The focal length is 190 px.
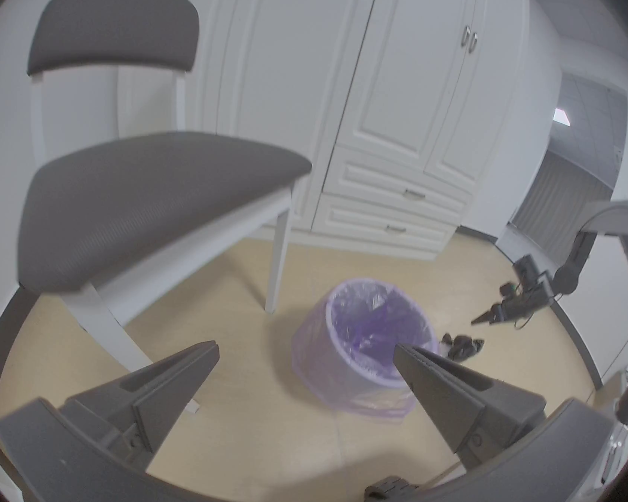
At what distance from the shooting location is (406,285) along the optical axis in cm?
83.3

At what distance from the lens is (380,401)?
25.2 cm

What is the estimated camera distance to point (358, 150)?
0.64m

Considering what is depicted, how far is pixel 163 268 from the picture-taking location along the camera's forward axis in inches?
5.35

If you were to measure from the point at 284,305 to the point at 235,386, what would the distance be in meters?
0.28

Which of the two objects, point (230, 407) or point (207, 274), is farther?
point (207, 274)

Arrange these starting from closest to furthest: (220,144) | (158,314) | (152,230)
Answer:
(152,230), (220,144), (158,314)

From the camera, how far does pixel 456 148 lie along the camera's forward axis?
25.97 inches

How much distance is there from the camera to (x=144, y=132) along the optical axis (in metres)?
0.46

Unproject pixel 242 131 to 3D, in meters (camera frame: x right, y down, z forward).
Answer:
(-0.229, -0.390, 0.545)

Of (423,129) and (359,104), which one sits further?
(423,129)

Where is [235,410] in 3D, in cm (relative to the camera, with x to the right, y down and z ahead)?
(-16.6, 34.8, 32.7)

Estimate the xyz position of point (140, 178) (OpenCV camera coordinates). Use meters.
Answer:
(-0.145, -0.061, 0.121)

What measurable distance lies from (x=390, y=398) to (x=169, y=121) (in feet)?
3.00

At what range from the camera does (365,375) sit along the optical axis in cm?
24.8

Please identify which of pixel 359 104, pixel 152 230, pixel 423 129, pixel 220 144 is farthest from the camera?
pixel 423 129

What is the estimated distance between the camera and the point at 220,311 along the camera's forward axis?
20.26 inches

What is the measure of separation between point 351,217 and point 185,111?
2.418 feet

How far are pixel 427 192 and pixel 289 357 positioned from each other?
0.84m

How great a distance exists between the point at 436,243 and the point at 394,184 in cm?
49.3

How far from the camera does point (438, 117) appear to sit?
0.58m

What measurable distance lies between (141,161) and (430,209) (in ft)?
3.30
